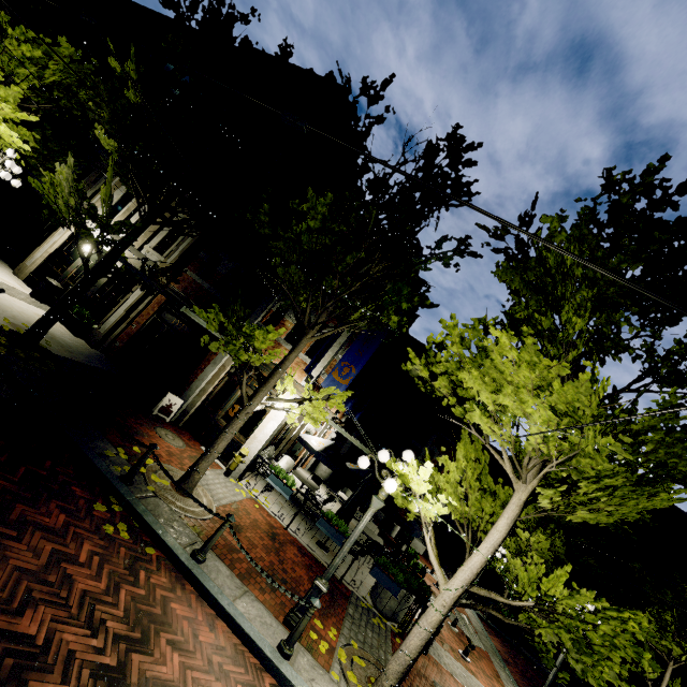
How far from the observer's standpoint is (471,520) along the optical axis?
6.70 m

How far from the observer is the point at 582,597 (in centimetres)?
495

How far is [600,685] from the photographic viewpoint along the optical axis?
5.22m

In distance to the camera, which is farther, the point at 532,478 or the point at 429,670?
the point at 429,670

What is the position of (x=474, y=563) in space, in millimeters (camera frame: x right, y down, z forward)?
(2328, 3887, 6082)

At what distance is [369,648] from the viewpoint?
7199 millimetres

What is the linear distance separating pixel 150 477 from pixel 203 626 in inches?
130

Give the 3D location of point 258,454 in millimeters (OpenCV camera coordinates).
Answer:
(-2645, 3444, 10648)

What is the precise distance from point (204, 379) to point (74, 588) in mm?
7904

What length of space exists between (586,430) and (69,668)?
640 cm

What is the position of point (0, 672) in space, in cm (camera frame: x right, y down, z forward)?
(-294, 282, 295)

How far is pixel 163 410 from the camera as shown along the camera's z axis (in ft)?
35.6

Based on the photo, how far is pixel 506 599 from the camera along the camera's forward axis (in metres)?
5.75

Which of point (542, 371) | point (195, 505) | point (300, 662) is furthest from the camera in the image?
point (195, 505)

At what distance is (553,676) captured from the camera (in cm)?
988

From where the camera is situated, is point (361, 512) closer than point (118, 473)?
No

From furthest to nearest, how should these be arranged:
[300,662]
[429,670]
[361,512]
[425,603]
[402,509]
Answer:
[361,512] > [402,509] > [425,603] > [429,670] > [300,662]

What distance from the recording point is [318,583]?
613cm

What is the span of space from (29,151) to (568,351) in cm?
1758

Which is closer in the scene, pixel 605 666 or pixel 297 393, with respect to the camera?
pixel 605 666

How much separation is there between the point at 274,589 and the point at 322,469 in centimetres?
1362

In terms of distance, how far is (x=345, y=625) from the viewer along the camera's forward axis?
7355mm

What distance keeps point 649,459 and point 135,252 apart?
625 inches
